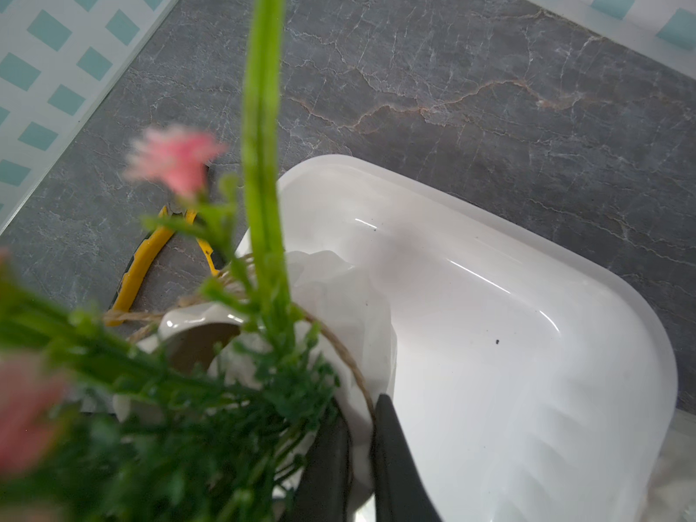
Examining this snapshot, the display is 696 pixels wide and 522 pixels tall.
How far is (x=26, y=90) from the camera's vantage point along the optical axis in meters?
0.376

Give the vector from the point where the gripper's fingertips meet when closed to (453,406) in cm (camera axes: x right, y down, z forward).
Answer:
(7.3, 5.2, 11.9)

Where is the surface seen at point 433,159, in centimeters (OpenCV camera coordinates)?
(7.5, -8.2, 24.9)

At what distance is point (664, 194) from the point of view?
201 millimetres

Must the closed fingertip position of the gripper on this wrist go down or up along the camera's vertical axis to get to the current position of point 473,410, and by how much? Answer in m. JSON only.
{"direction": "down", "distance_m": 0.053}

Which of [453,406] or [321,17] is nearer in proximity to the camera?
[453,406]

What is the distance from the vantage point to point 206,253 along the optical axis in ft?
0.952

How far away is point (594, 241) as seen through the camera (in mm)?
209

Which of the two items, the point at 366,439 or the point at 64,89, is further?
the point at 64,89

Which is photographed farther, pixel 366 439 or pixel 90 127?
pixel 90 127

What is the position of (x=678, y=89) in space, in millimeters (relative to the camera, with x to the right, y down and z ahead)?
(255, -123, 209)

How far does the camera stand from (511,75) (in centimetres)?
24.3

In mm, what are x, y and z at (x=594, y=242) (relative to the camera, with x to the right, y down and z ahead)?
(185, -13, 209)

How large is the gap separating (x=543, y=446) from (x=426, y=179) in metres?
0.198

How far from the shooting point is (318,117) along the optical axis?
0.286 m

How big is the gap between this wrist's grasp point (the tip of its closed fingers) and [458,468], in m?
0.163

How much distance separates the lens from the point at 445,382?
0.718 ft

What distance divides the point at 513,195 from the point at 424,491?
0.225 meters

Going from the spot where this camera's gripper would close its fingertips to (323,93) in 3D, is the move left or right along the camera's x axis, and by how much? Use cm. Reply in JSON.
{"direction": "left", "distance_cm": 2.9}

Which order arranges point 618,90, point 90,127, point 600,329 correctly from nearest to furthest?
1. point 600,329
2. point 618,90
3. point 90,127

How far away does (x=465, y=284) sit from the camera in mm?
223

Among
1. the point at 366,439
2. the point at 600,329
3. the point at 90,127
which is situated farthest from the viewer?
the point at 90,127

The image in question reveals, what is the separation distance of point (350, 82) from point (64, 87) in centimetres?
39.4

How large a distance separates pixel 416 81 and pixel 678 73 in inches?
7.97

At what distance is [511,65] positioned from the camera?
0.801 feet

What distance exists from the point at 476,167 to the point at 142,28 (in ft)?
1.580

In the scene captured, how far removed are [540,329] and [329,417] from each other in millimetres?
186
